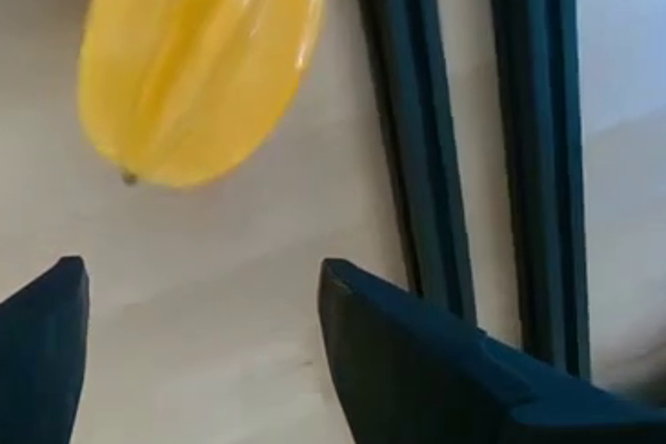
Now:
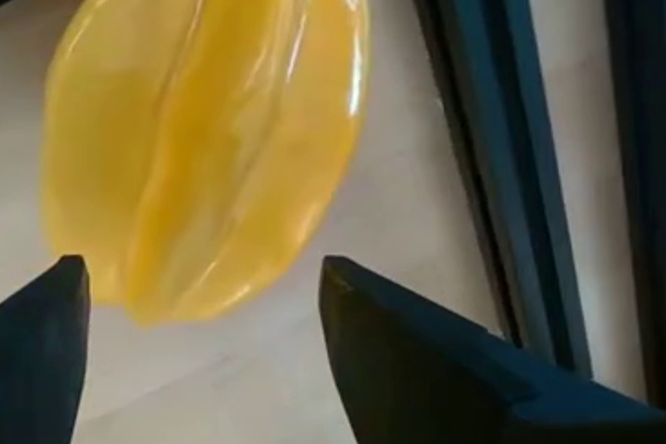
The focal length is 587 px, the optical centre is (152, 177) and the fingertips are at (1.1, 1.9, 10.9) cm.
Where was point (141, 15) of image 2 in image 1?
out of view
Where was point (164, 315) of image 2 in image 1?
[152, 172]
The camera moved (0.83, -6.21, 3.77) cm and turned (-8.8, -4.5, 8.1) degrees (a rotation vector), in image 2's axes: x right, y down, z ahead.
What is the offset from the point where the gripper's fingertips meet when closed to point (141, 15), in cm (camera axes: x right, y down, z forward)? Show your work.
In image 1: out of view, so can't triangulate
Estimated depth ≈ 11.6 cm
Right of the camera = (x - centre x) × depth / focal length = (141 - 152) × 11.6 / 587 = -0.2 cm
Down from the camera = (y - centre y) × depth / focal length = (15 - 177) × 11.6 / 587 = -3.2 cm
From the fingertips = (right, down, depth) - fingertips = (-0.2, -3.2, 11.6) - (1.1, 1.9, 10.9) = (-1.3, -5.1, 0.7) cm
Between the fingers? no
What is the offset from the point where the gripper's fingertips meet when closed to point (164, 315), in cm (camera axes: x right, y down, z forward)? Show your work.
In image 1: (152, 172)
Lens distortion: small
With the camera's turn undone = (152, 172) rotated by (8.8, 4.5, -8.1) degrees = (191, 78)
Parallax in y = 78 - 315 = -237 px
Pixels from centre = 78 - 177 = -99 px
Depth = (focal length × move down - pixels from centre × move ahead) / parallax = (587 × (-6.21) - (-99) × 3.77) / (-237) = (-3645.27 - (-373.23)) / (-237) = -3272.04 / (-237) = 13.8 cm
Right of the camera = (x - centre x) × depth / focal length = (164 - 152) × 13.8 / 587 = 0.3 cm
Down from the camera = (y - centre y) × depth / focal length = (315 - 177) × 13.8 / 587 = 3.2 cm
From the fingertips = (right, down, depth) - fingertips = (0.3, 3.2, 13.8) - (1.1, 1.9, 10.9) = (-0.8, 1.3, 2.9) cm
Between the fingers? no
